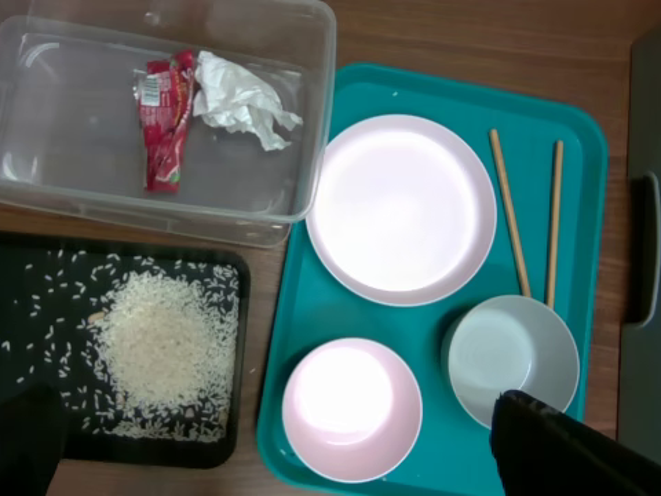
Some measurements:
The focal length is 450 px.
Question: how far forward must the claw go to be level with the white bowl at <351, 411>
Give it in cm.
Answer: Looks like 23.4 centimeters.

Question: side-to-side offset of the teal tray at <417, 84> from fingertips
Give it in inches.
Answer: 5.5 inches to the right or so.

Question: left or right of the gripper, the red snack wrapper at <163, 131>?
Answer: Going by the photo, left.

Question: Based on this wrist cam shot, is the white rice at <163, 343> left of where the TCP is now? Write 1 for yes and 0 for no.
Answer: 1

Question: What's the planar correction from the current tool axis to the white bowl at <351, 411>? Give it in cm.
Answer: The sideways and vertical offset from the gripper's axis to the white bowl at <351, 411> is 6.5 centimeters to the right and 24.3 centimeters down.

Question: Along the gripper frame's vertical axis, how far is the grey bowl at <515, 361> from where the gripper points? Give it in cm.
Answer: In the gripper's own frame, the vertical correction needed to align with the grey bowl at <515, 361> is 21.8 centimeters down.

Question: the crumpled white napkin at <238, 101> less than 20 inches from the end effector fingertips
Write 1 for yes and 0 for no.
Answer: 1

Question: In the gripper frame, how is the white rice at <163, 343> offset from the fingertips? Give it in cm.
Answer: It's 11.1 centimeters to the left, 19.2 centimeters down and 26.6 centimeters forward.

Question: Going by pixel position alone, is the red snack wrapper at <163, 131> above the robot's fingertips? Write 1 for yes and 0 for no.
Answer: 1.

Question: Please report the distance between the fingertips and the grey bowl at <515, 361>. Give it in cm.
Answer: The gap is 41.7 centimeters.

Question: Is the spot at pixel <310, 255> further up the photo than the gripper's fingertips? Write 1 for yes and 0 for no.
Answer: 1.

